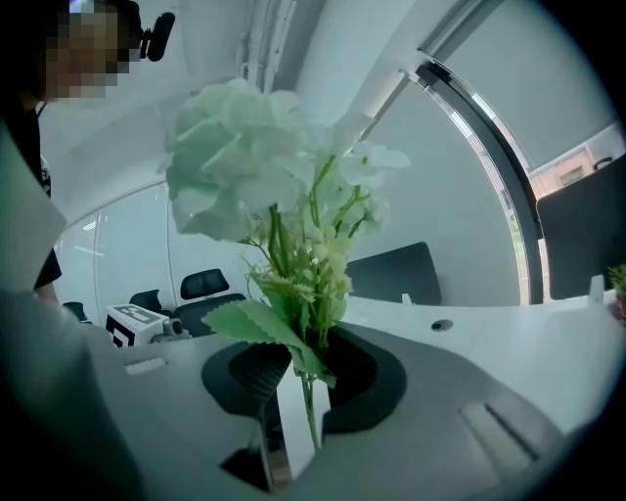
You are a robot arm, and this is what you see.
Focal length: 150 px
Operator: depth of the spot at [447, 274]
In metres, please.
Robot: 0.491 metres
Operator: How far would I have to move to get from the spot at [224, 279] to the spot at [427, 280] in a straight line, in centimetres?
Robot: 110.8 centimetres
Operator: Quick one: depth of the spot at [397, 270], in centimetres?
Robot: 57.1 centimetres
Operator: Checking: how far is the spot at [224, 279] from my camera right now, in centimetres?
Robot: 90.0 centimetres
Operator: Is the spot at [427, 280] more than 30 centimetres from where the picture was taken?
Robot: yes
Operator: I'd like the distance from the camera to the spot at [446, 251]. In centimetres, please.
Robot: 48.2 centimetres
